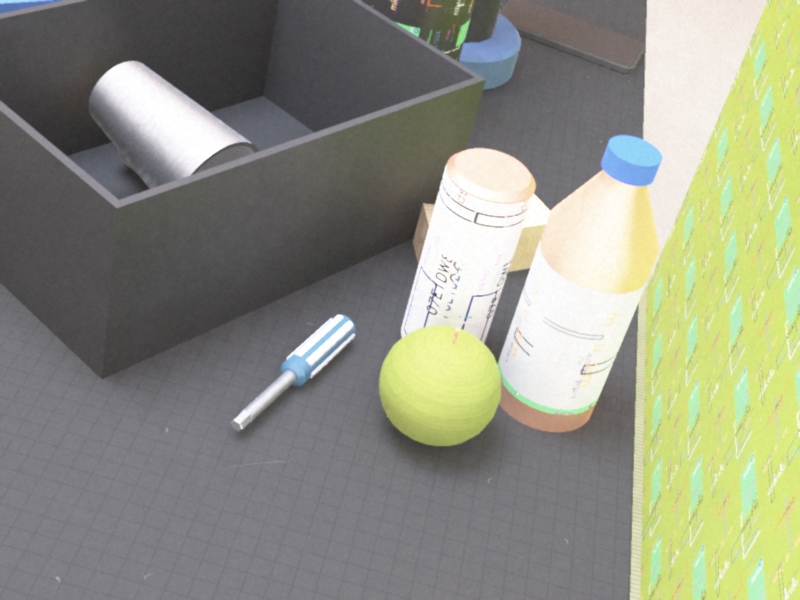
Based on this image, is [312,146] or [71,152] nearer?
[312,146]

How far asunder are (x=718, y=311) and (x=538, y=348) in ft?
3.705

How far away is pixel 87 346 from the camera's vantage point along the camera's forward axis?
71.1cm

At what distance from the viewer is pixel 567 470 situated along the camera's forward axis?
735 millimetres

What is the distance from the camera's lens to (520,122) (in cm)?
105.3

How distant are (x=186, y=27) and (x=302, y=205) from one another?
206 millimetres

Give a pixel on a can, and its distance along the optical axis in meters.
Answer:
[470, 242], 0.720 meters

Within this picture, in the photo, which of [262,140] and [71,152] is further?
[262,140]

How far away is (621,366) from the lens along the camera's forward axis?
2.699ft

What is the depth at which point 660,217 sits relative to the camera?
8.573 ft

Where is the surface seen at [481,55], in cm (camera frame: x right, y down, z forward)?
(6.9, -20.6, 105.7)

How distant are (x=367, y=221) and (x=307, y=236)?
58mm

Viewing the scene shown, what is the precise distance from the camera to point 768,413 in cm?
143.0

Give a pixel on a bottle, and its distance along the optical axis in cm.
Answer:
(582,292), 69.4 cm

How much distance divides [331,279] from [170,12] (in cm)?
22.1

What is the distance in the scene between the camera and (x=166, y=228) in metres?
0.679

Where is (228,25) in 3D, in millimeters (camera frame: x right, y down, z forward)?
(-126, -201, 917)

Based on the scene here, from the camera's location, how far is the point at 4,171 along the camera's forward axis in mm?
708

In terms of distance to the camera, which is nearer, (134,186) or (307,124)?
(134,186)
